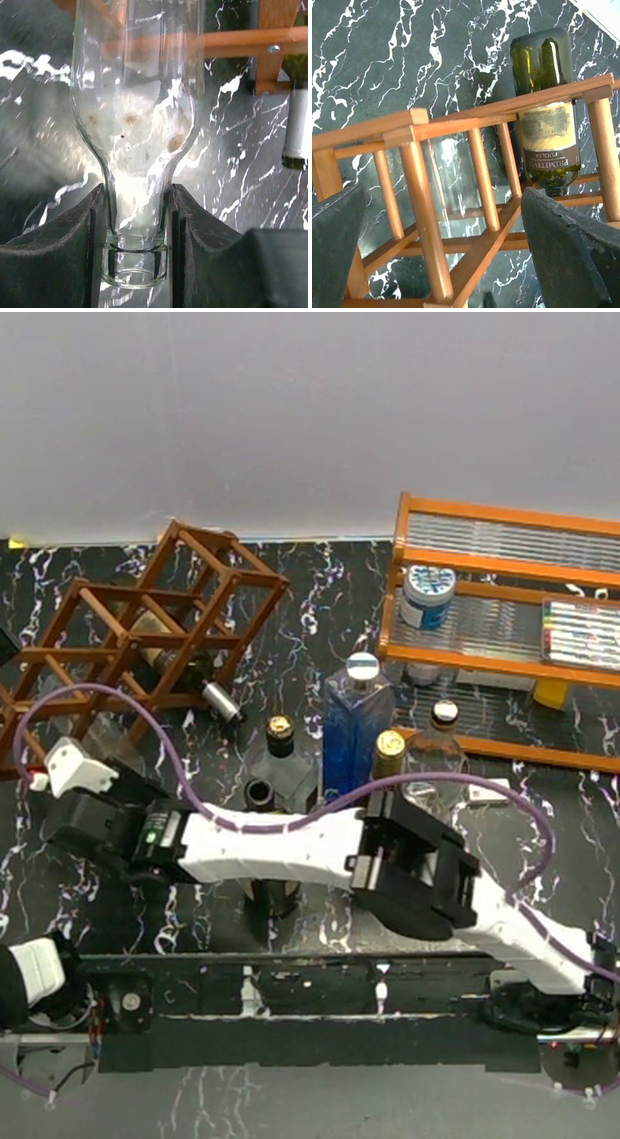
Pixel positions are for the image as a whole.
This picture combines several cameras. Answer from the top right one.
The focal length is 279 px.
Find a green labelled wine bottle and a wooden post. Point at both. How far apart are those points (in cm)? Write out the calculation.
Green labelled wine bottle: pixel (547, 135), depth ~ 35.9 cm
Wooden post: pixel (425, 218), depth ~ 15.5 cm
Gap in the image plane ~ 15.7 cm
Depth gap = 35.9 - 15.5 = 20.4 cm
Straight-line distance = sqrt(gap in the image plane**2 + depth gap**2) = sqrt(15.7**2 + 20.4**2) = 25.7 cm
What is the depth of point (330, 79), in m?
0.35
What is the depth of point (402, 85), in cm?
38.5
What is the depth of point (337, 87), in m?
0.36
